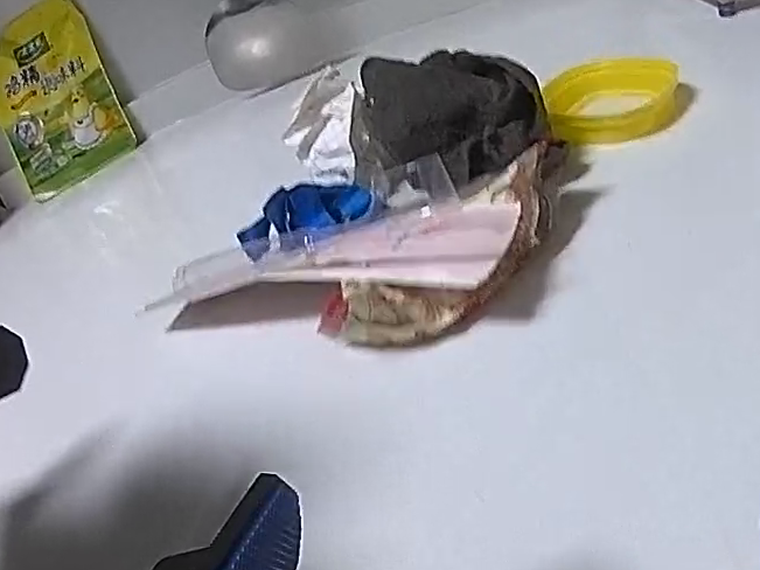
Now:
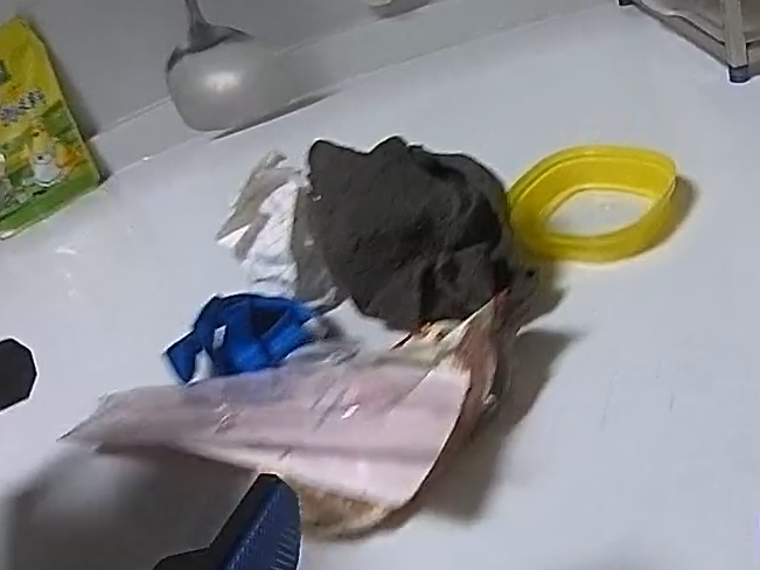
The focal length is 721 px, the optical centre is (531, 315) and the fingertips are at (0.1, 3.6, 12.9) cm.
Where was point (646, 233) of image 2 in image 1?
[656, 116]
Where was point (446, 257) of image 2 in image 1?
[490, 131]
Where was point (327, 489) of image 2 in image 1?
[407, 289]
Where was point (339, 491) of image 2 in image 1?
[419, 287]
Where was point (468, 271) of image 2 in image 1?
[510, 142]
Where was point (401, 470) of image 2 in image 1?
[471, 268]
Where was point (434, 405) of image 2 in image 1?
[494, 225]
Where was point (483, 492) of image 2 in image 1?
[537, 301]
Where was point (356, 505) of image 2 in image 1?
[431, 306]
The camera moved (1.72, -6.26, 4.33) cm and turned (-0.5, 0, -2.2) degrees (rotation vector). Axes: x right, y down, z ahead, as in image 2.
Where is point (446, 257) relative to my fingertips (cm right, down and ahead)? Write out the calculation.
Match in image 1: (490, 131)
Lens distortion: small
Without the rotation = (490, 131) rotated by (0.5, 0, 2.2) degrees = (497, 123)
Shift in y = 123 - 257 = -134 px
Pixels from centre = 123 - 315 = -192 px
Depth = (focal length · move down - pixels from centre · move ahead) / shift = (721 · (-6.26) - (-192) · 4.33) / (-134) = (-4513.46 - (-831.36)) / (-134) = -3682.1 / (-134) = 27.5 cm
Right of the camera = (x - centre x) · depth / focal length = (446 - 531) · 27.5 / 721 = -3.2 cm
Down from the camera = (y - centre y) · depth / focal length = (257 - 315) · 27.5 / 721 = -2.2 cm
From the fingertips = (right, down, depth) - fingertips = (-3.2, -2.2, 27.5) - (0.1, 3.6, 12.9) = (-3.3, -5.8, 14.6) cm
Would closing now pinch that exact spot? no
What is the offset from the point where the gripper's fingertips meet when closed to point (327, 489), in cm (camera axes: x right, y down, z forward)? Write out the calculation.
Match in image 1: (407, 289)
Lens distortion: small
Without the rotation = (407, 289) rotated by (0.5, 0, 2.2) degrees = (408, 278)
Shift in y = 278 - 489 = -211 px
Pixels from centre = 278 - 315 = -37 px
Depth = (focal length · move down - pixels from centre · move ahead) / shift = (721 · (-6.26) - (-37) · 4.33) / (-211) = (-4513.46 - (-160.21)) / (-211) = -4353.25 / (-211) = 20.6 cm
Right of the camera ≈ -6.1 cm
Down from the camera ≈ 5.2 cm
From the fingertips = (right, down, depth) - fingertips = (-6.1, 5.2, 20.6) - (0.1, 3.6, 12.9) = (-6.2, 1.6, 7.7) cm
Would closing now pinch that exact spot? no
